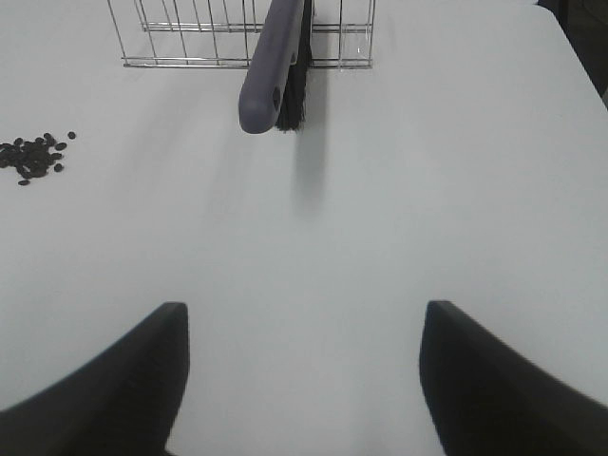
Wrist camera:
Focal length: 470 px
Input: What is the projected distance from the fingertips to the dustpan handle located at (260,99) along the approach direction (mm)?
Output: 252 mm.
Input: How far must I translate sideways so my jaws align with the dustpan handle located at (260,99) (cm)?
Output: 2.6 cm left.
